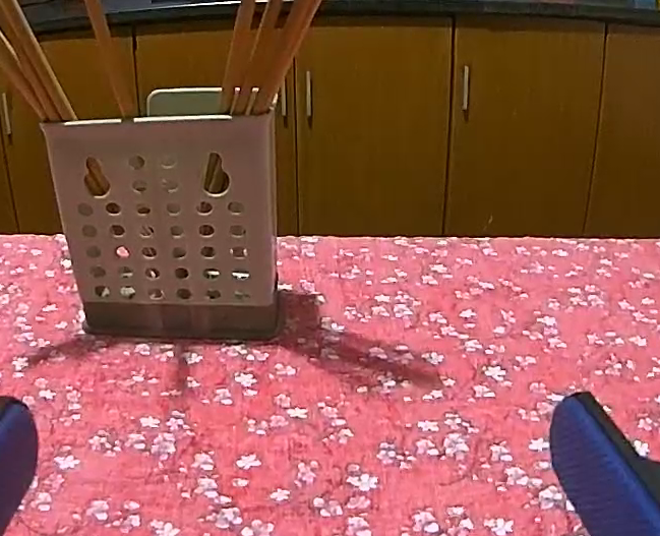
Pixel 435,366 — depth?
36.1 centimeters
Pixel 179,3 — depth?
135.5 centimeters
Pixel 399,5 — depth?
134.7 centimeters
